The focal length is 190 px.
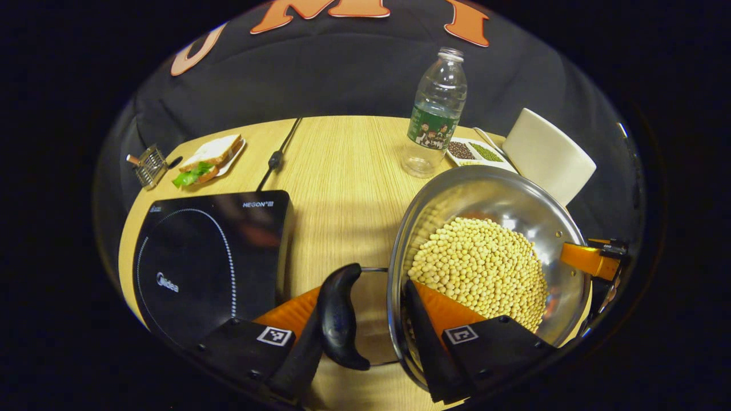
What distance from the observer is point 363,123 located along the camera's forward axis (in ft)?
1.26

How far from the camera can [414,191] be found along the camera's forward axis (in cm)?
24.2

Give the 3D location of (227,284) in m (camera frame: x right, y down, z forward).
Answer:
(-0.109, 0.071, 0.102)

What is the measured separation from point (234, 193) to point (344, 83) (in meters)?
0.41

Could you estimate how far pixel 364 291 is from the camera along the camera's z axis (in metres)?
0.15

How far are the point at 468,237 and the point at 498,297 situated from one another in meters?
0.09

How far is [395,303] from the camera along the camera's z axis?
93 millimetres

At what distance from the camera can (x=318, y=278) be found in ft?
0.52

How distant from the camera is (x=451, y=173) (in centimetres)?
15.1

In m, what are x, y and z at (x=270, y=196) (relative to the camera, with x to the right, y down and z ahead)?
(-0.093, -0.010, 0.164)

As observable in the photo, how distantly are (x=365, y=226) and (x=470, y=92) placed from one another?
19.45 inches

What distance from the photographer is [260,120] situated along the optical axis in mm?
436

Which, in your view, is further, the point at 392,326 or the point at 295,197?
the point at 295,197

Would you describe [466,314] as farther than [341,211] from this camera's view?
No

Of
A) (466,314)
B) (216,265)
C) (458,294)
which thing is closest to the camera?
(466,314)

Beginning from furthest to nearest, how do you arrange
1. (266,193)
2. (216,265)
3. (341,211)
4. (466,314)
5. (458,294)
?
(341,211) > (266,193) > (458,294) > (216,265) > (466,314)

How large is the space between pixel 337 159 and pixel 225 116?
1.593 ft

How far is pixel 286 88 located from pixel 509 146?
59.2 cm

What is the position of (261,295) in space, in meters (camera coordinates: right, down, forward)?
(-0.076, 0.075, 0.103)

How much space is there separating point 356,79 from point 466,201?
1.398ft

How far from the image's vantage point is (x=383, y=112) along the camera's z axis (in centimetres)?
44.8

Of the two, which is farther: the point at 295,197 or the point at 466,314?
the point at 295,197

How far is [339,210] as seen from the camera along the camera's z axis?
216mm
